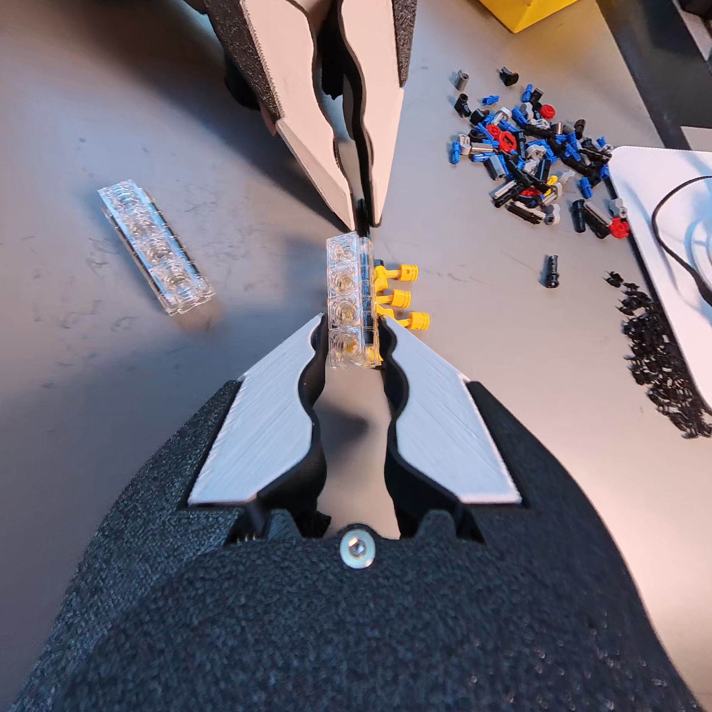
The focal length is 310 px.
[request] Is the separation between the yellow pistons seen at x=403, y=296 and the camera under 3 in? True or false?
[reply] False.
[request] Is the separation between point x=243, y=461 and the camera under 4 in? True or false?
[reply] True.
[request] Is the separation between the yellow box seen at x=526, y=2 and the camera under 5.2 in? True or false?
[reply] False.
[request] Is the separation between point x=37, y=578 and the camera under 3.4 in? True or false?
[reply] False.
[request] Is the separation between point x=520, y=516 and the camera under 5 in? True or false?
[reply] True.
